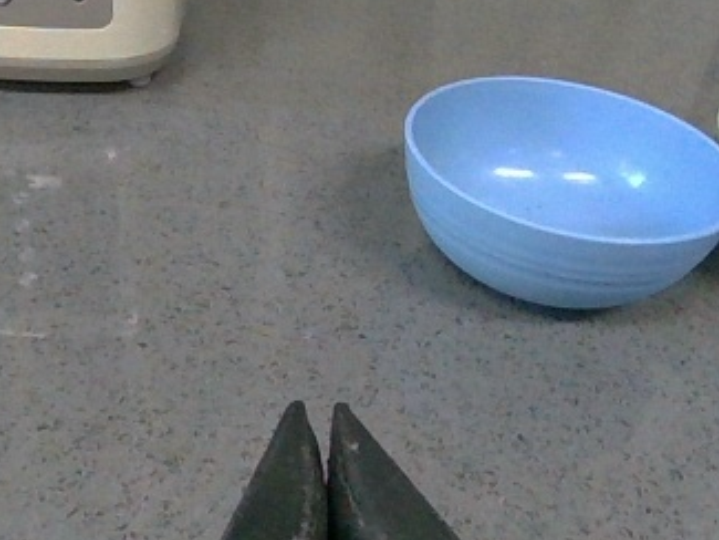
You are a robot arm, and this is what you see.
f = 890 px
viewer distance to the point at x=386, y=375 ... 33.0 cm
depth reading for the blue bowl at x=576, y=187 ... 42.8 cm
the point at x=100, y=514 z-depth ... 26.0 cm
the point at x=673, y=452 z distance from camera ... 32.0 cm
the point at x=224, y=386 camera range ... 31.2 cm
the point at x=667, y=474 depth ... 31.1 cm
